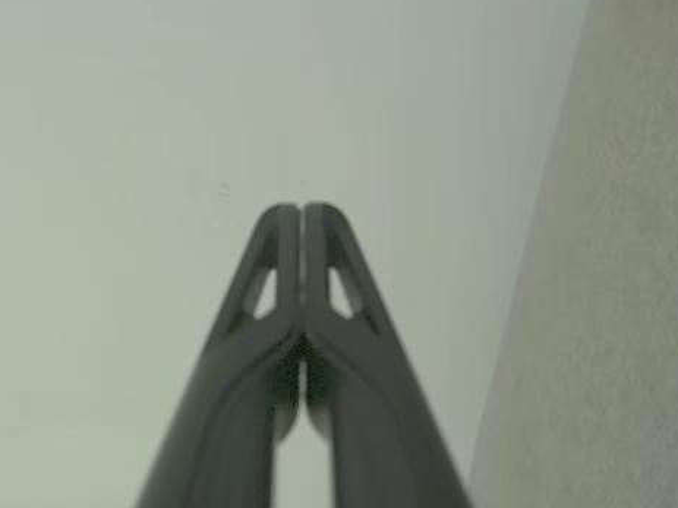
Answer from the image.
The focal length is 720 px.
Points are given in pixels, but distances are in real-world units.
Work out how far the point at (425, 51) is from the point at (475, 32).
4.4 centimetres.
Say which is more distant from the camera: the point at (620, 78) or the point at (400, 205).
The point at (400, 205).
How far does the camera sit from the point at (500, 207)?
72.9 centimetres.
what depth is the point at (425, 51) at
61.2 centimetres.
